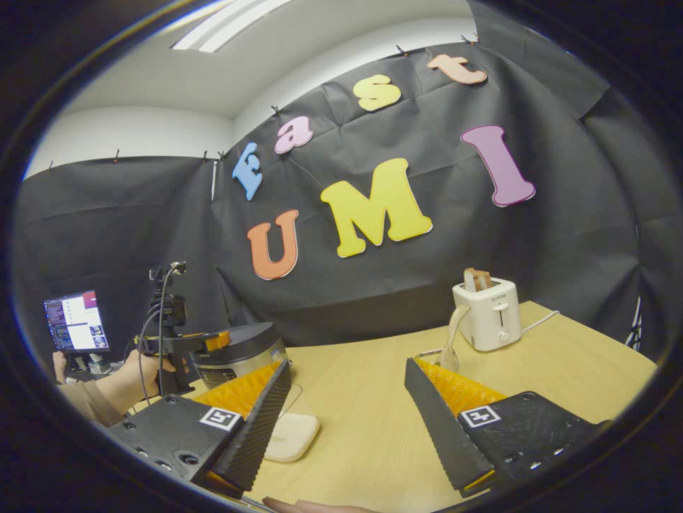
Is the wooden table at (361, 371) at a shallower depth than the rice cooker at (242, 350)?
no

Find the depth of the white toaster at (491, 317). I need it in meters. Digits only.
0.418

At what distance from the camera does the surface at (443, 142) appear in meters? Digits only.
0.664

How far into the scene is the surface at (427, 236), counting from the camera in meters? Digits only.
0.710

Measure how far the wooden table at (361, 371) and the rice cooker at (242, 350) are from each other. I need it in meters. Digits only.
0.312

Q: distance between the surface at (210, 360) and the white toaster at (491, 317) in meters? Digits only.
0.634

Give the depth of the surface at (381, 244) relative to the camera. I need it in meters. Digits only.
0.781

